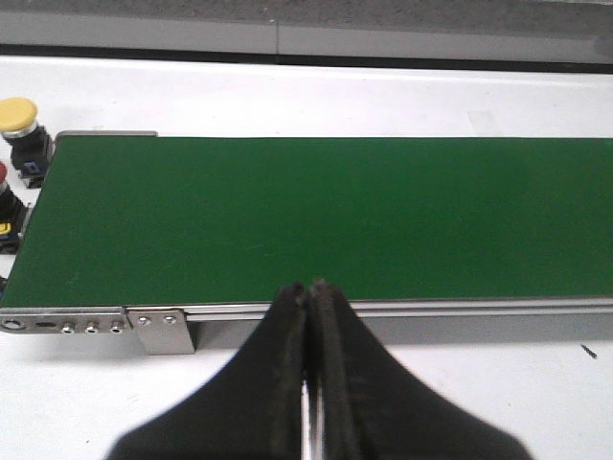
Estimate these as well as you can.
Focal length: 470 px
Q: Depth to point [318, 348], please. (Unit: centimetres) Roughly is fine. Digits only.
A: 10
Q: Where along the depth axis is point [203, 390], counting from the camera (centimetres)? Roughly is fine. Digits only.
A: 7
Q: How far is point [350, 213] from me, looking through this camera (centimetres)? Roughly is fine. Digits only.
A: 34
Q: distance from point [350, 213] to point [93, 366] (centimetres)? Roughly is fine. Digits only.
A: 21
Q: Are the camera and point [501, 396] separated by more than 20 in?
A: No
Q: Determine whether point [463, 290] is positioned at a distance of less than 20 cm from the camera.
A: No
